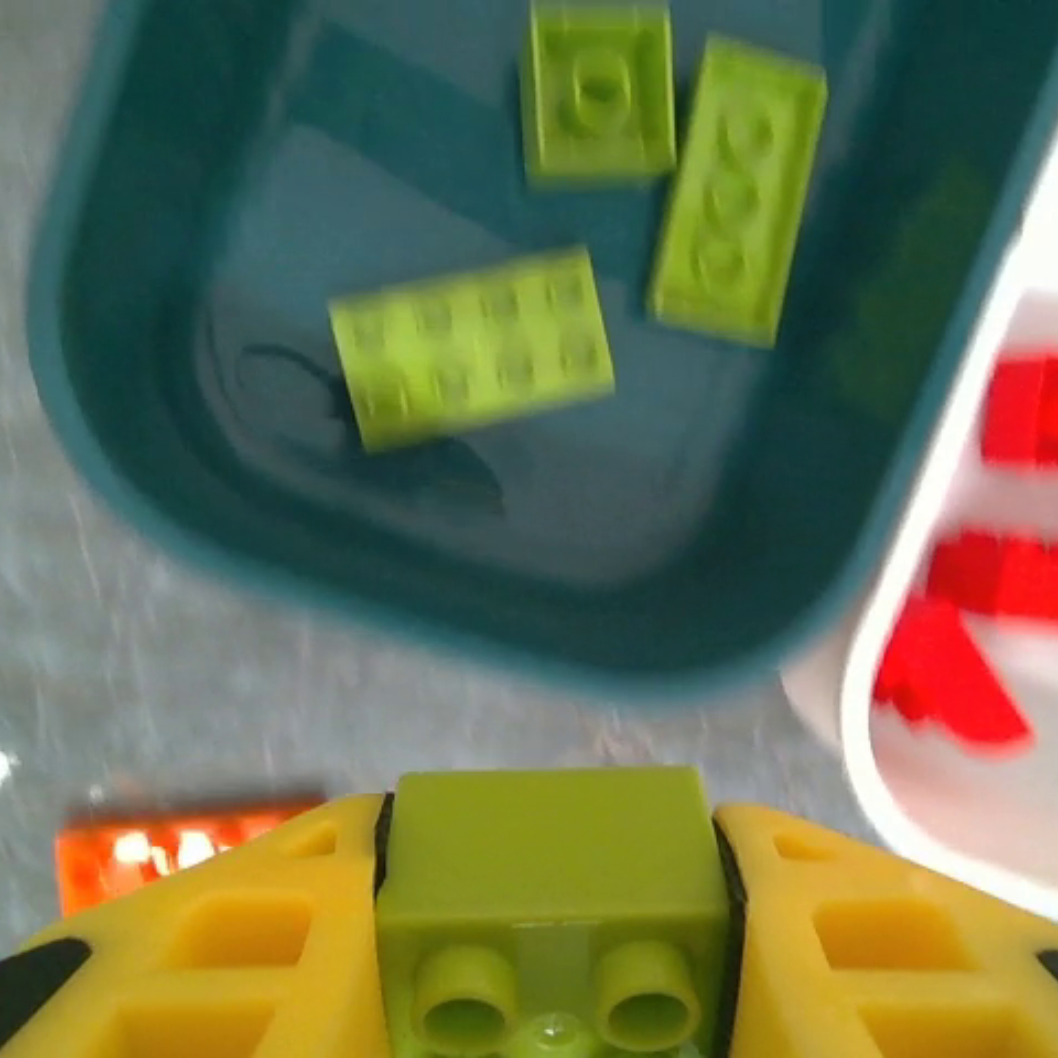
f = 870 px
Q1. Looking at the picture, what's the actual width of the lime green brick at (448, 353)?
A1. 0.035 meters.

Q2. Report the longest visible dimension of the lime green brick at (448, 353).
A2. 0.063 meters.

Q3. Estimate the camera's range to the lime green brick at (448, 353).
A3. 0.205 meters.

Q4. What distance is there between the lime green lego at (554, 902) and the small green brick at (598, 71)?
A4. 0.179 meters.

